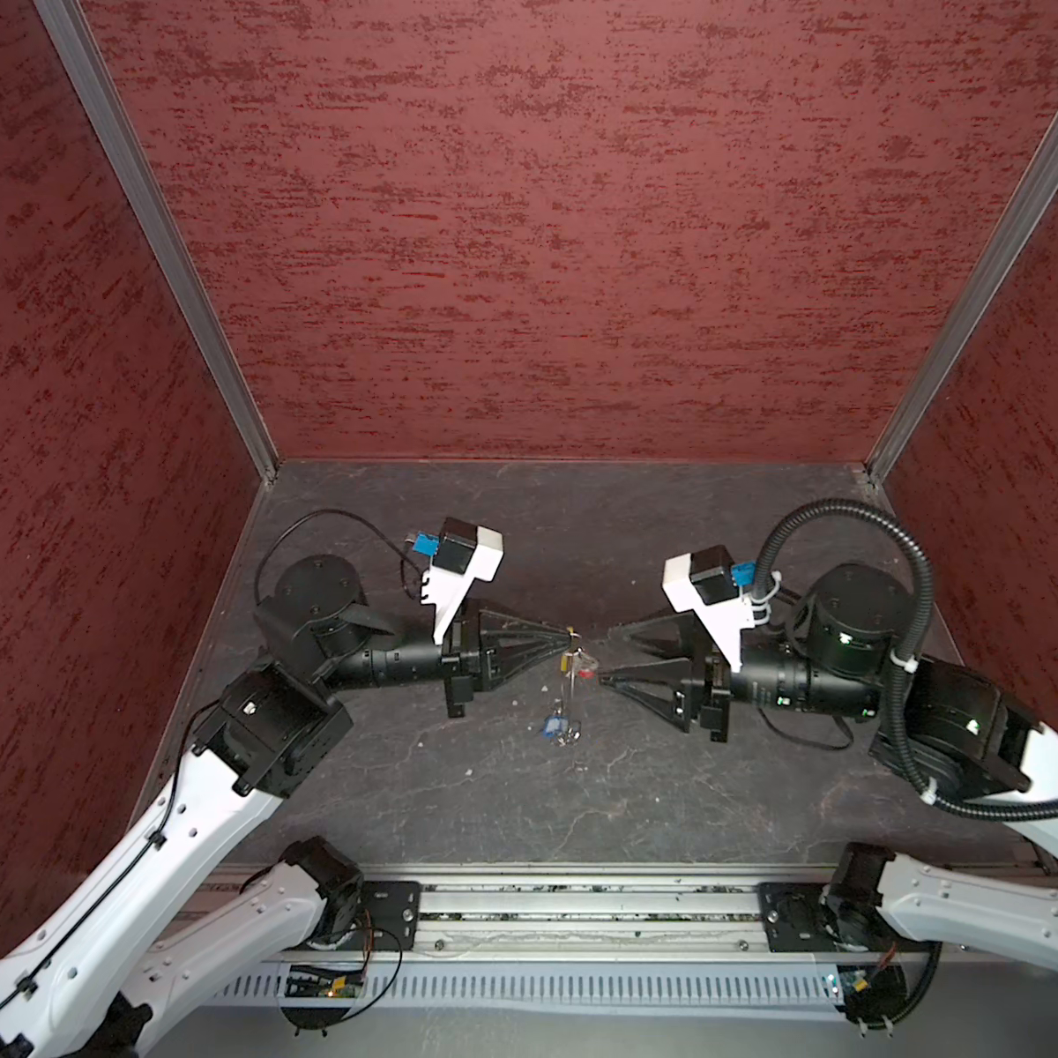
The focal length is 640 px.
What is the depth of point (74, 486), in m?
0.760
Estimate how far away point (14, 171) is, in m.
0.676
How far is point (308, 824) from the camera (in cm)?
83.4
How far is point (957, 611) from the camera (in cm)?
105.2
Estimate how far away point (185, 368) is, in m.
0.998
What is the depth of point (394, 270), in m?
0.959
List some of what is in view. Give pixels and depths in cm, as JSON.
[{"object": "aluminium mounting rail", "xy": [471, 919], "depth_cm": 76.7}, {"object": "white slotted cable duct", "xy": [230, 992], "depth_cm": 55.6}]
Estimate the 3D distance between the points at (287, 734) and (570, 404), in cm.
83.2
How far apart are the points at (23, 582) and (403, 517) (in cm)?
56.6
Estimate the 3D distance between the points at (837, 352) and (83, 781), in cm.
125.0
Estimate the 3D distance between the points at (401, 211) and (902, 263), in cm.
74.1
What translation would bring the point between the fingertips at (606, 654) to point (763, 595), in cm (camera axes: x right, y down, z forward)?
10.3, -5.9, -8.5
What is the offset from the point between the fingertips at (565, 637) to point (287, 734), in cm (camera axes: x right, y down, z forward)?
-19.8, 5.4, -8.3
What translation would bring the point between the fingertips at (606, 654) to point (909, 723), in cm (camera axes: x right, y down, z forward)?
19.8, 2.7, -9.9
